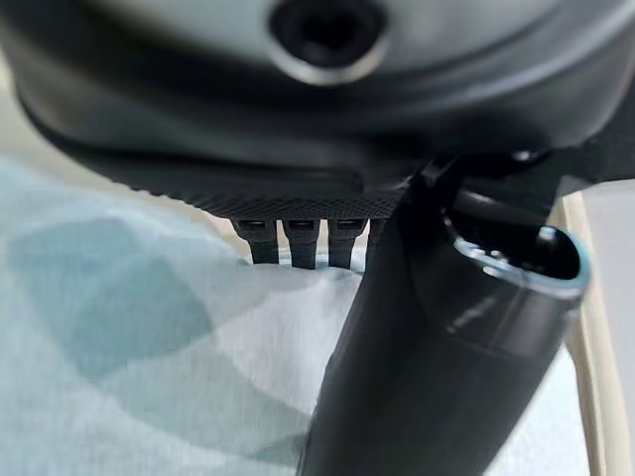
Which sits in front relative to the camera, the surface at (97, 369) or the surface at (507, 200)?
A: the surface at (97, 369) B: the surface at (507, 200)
B
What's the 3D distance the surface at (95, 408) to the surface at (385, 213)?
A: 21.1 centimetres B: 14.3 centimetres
B
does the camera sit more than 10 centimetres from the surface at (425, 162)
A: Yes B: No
B
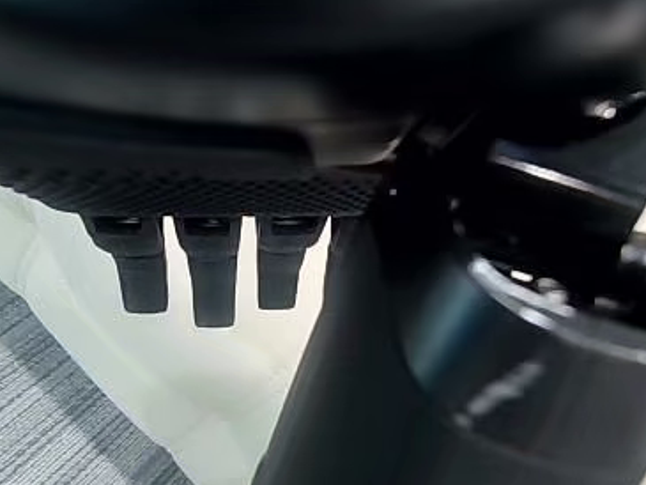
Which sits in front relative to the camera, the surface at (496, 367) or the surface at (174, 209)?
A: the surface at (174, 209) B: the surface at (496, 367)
B
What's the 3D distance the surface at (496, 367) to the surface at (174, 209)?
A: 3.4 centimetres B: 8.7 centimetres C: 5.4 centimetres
C
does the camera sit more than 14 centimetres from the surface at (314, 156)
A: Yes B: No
B
